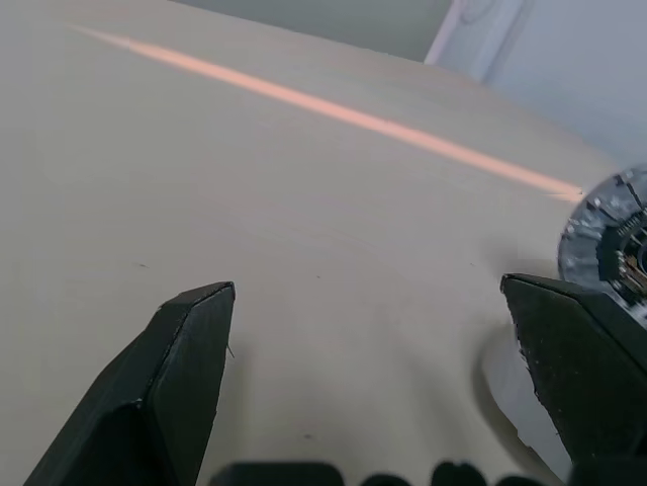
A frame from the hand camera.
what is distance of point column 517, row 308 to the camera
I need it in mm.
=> 99
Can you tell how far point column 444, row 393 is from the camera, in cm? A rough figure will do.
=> 17
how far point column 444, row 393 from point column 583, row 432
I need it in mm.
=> 99
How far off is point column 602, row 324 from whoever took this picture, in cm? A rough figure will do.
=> 7
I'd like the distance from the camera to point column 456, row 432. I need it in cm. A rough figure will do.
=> 15
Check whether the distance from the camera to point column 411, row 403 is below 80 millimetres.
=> No.
